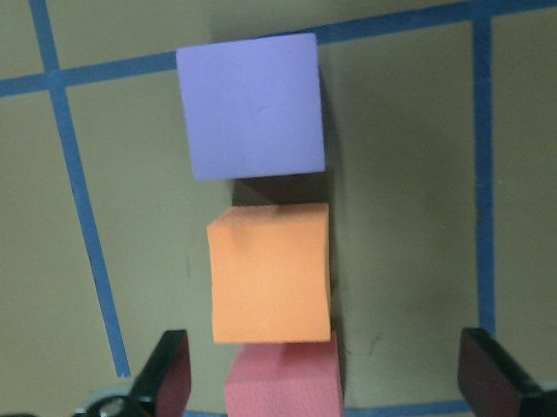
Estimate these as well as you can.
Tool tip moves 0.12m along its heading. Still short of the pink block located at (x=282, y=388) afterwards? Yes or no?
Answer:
no
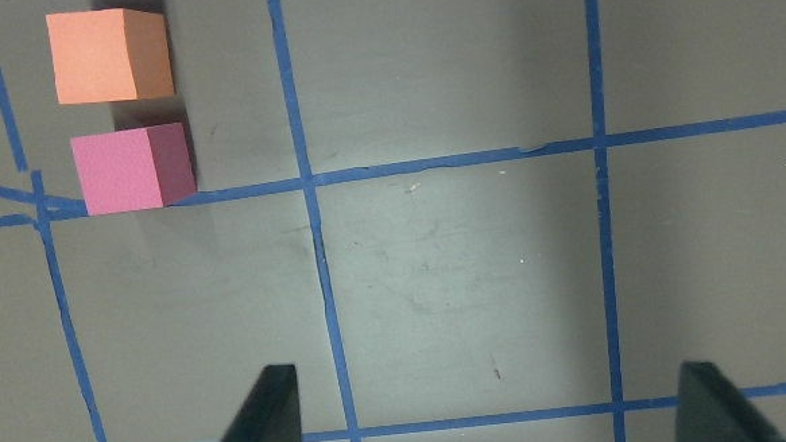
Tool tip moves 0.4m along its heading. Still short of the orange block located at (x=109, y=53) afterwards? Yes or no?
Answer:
no
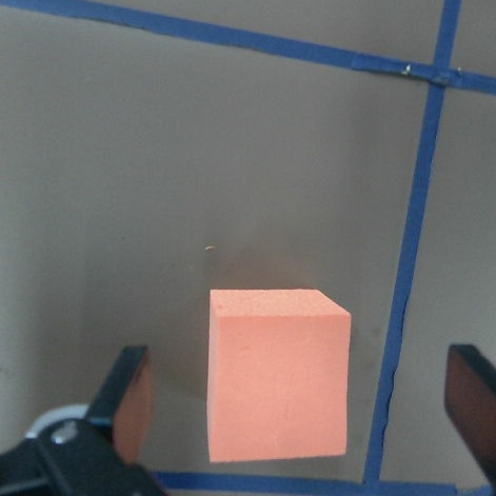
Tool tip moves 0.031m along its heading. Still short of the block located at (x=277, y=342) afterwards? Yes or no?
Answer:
yes
